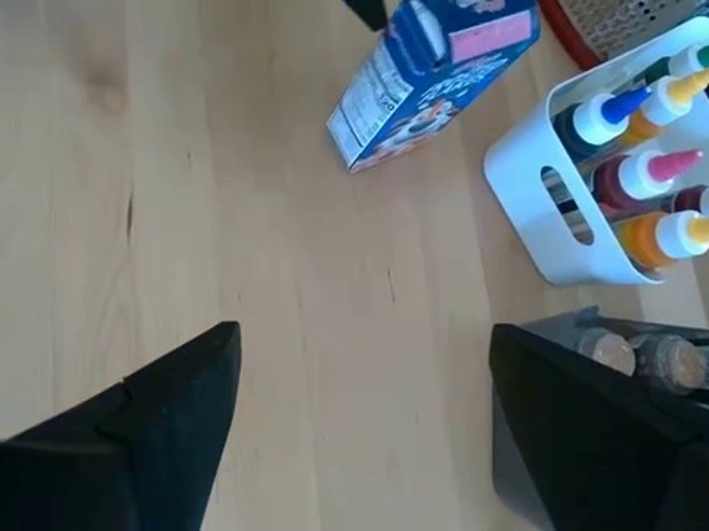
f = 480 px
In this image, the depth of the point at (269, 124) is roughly 0.32 m.
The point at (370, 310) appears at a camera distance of 0.32 m.
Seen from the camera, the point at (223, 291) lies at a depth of 0.29 m.
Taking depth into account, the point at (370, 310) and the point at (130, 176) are 0.17 m apart.
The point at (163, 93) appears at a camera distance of 0.30 m.
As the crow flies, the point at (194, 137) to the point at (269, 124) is 0.05 m.
